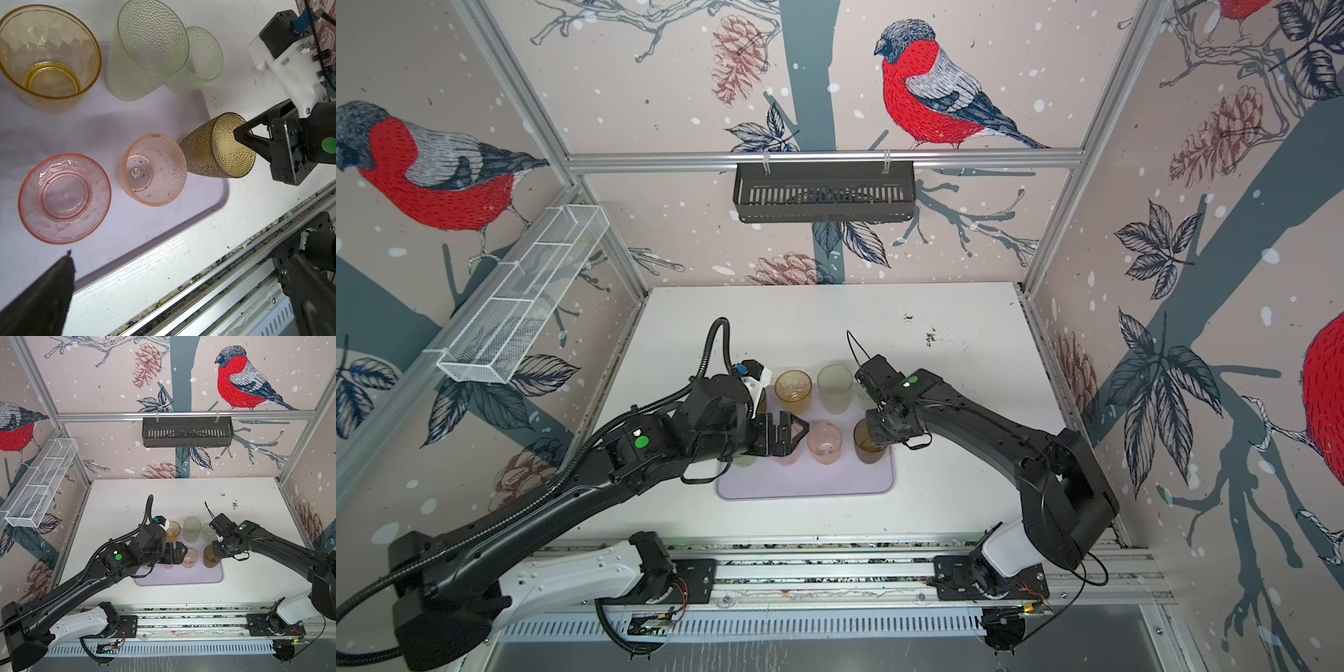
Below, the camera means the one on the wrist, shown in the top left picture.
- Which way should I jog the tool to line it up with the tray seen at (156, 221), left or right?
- Looks like left.
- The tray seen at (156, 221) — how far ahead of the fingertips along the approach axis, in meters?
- That'd be 0.167 meters.
